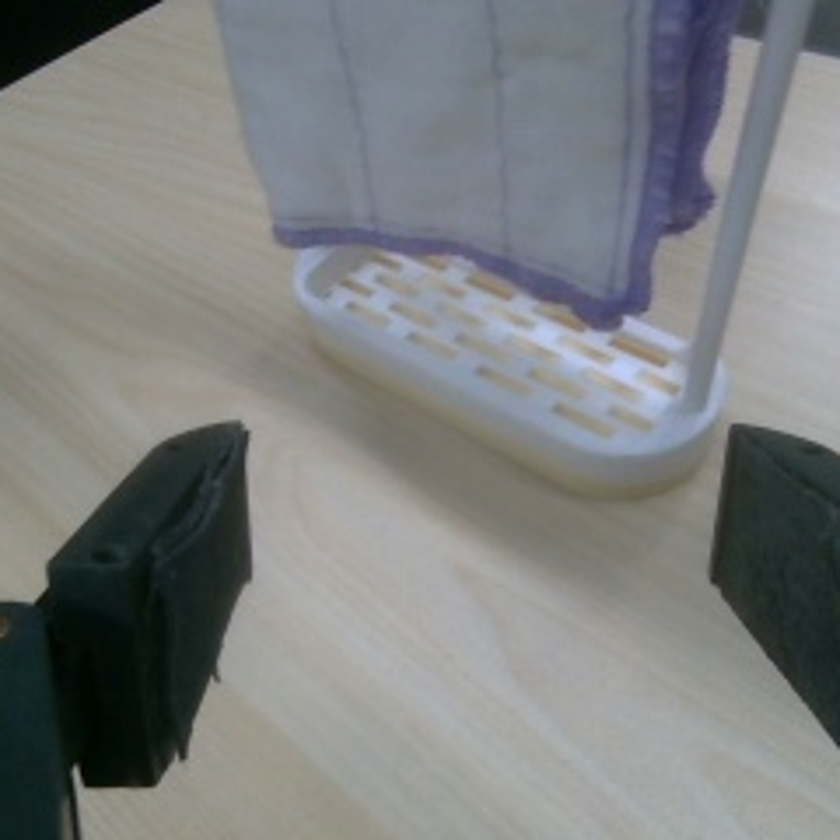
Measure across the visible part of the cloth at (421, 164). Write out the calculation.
Actual size ≈ 12.4 cm
Edges: (253, 164), (701, 164)
Size in the image = 701 − 253 = 448 px
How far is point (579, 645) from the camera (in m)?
0.216
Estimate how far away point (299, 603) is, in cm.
23.5
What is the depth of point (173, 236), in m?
0.360
